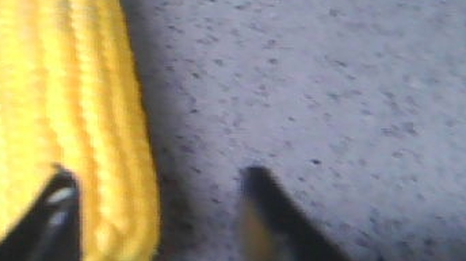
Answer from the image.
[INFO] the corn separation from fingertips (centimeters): 8.4
